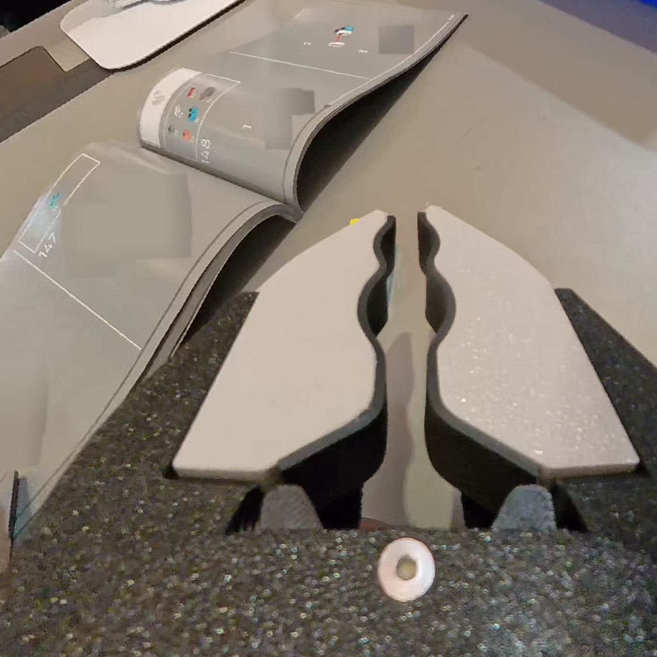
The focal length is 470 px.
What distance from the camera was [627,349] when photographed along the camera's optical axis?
75 millimetres

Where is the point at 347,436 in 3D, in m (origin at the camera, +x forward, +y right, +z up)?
(0.072, 0.004, -0.015)

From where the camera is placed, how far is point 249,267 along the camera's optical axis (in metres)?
0.227

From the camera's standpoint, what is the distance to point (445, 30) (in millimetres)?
253

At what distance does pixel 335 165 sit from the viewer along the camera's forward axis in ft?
0.781

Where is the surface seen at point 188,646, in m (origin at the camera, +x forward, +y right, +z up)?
(0.053, -0.012, -0.029)

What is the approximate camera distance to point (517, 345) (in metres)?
0.079

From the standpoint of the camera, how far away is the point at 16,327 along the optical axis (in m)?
0.251

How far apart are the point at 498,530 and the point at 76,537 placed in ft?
0.164

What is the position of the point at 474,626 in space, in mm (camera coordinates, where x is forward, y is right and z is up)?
(49, 15, -28)

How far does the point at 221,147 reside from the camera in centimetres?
24.0

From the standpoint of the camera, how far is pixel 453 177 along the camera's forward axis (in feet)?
0.679

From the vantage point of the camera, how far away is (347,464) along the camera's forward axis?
76 millimetres
